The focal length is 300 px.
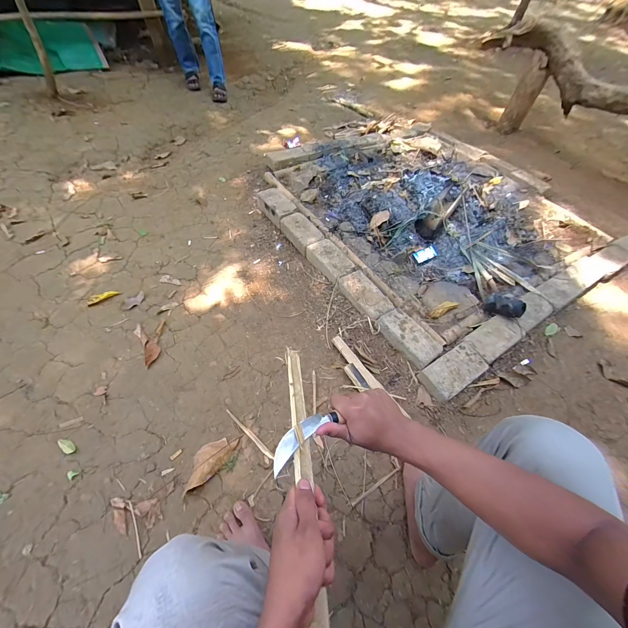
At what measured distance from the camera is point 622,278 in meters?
1.297

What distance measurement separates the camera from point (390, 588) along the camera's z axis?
0.636 meters

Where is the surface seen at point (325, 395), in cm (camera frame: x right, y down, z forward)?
(3.4, 24.3, 88.5)

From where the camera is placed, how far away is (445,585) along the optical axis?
0.643 meters

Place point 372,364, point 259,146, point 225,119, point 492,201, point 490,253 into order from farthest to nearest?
point 225,119
point 259,146
point 492,201
point 490,253
point 372,364

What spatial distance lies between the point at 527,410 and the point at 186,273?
1293 millimetres

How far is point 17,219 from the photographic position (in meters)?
1.338

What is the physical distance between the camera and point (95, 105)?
2.021 metres

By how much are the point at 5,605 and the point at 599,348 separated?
1777 millimetres

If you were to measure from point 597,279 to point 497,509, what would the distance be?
1370 millimetres

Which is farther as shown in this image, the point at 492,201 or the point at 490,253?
the point at 492,201

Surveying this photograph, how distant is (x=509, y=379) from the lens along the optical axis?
3.119ft

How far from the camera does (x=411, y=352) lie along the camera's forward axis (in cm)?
91.9

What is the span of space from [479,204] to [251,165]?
4.237 ft

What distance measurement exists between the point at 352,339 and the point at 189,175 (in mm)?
1343

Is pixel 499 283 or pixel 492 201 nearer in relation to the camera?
pixel 499 283

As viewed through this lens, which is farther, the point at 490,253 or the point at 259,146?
the point at 259,146

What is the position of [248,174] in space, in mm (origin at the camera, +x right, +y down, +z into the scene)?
(-365, -776, 1646)

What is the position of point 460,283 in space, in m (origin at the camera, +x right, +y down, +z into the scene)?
(0.594, -0.123, 1.195)

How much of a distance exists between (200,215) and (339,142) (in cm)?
94.8

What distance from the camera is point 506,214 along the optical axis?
5.156ft

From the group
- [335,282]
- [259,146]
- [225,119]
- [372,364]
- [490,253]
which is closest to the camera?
[372,364]

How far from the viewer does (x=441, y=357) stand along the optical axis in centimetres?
91.6
